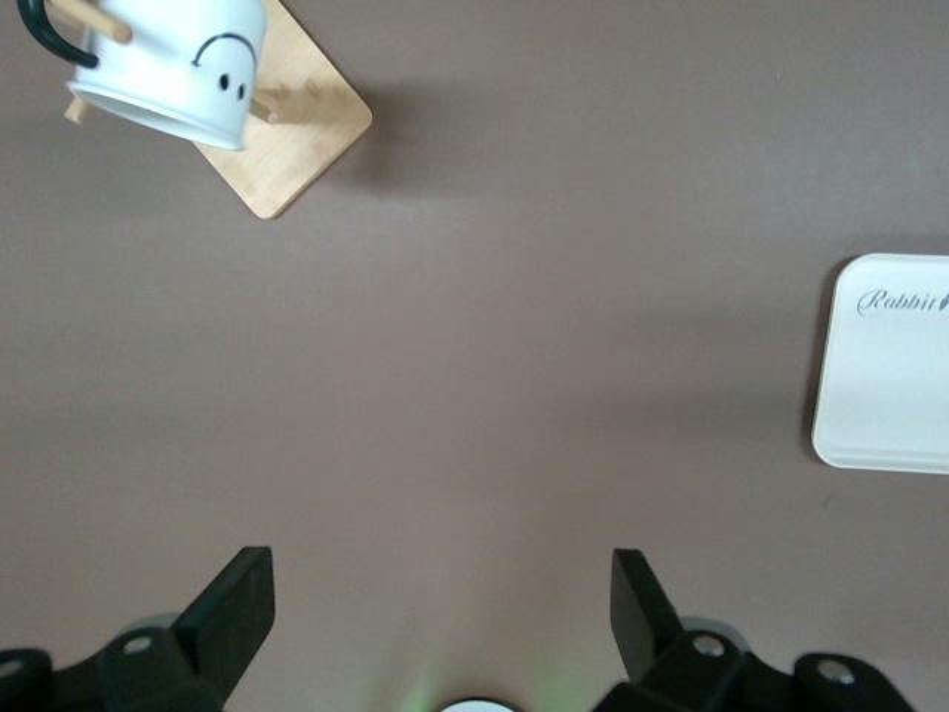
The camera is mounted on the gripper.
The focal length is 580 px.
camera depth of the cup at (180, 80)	12.2 in
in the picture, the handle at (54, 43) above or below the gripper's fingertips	above
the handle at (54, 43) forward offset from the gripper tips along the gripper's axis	5.8 in
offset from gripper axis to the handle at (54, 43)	8.2 in to the left / 8.4 in up
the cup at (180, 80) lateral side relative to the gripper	left
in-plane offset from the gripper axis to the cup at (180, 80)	6.0 in to the left / 8.0 in up
